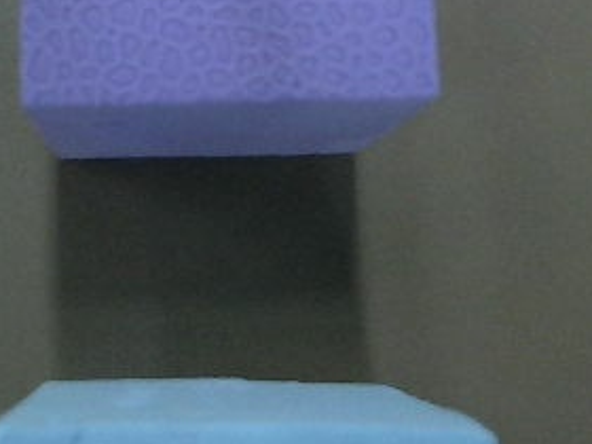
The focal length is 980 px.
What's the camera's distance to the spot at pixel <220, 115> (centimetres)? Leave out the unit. 14.8
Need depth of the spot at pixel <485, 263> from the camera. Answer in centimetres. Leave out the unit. 20.6
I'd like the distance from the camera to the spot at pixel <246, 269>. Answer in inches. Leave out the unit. 7.8
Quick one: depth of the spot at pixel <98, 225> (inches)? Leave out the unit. 7.6
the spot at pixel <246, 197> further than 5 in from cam yes
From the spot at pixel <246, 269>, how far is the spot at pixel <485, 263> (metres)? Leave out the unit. 0.048
